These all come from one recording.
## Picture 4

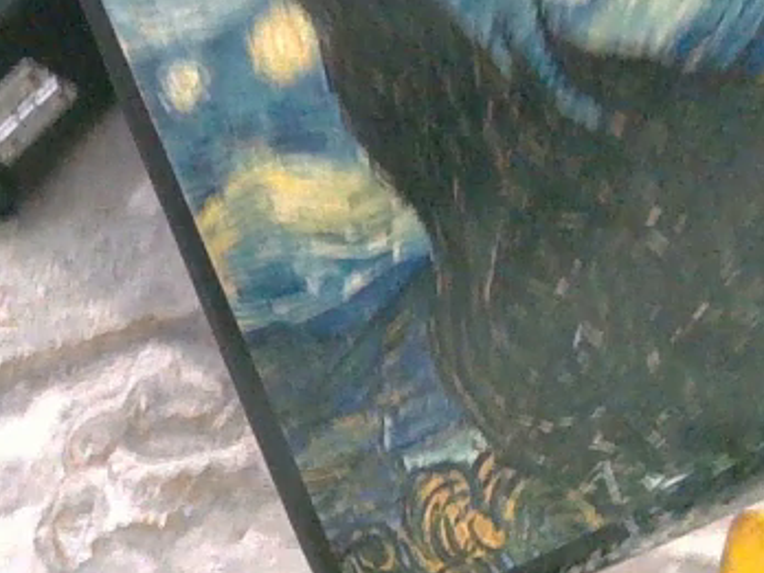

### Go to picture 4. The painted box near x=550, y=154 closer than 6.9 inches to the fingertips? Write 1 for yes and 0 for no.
1

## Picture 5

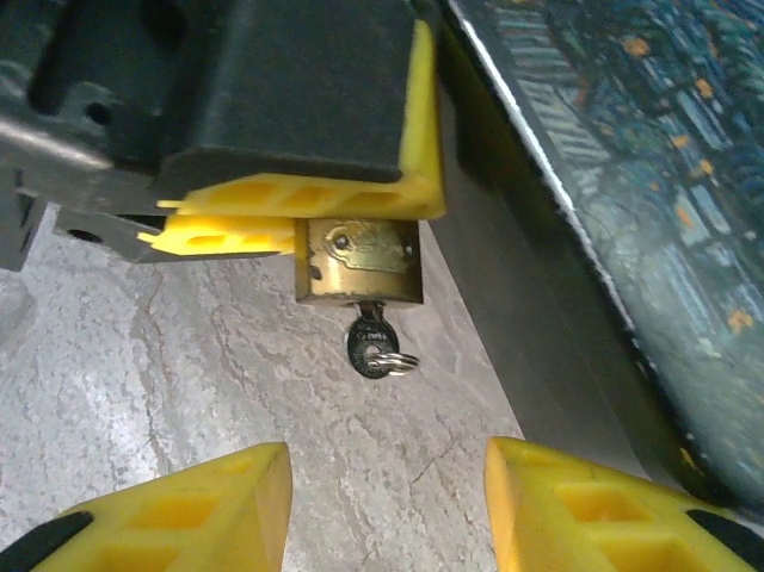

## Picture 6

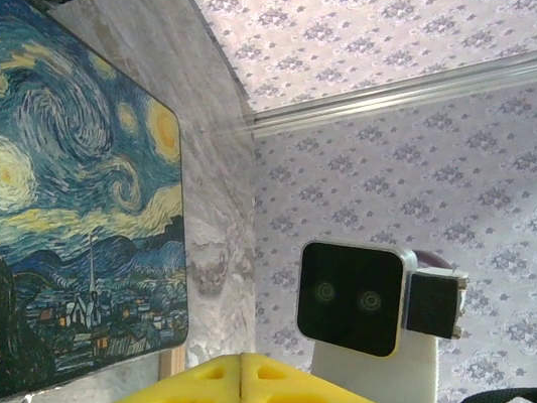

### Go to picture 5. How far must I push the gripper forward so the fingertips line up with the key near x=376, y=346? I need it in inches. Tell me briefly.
Estimated 0.3 inches.

